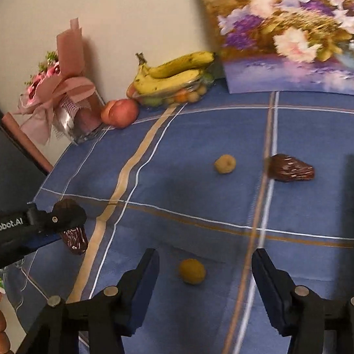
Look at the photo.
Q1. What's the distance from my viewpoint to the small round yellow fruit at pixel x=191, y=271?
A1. From where the picture was taken, the small round yellow fruit at pixel x=191, y=271 is about 181 mm away.

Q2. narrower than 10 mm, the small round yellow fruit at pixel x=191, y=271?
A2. no

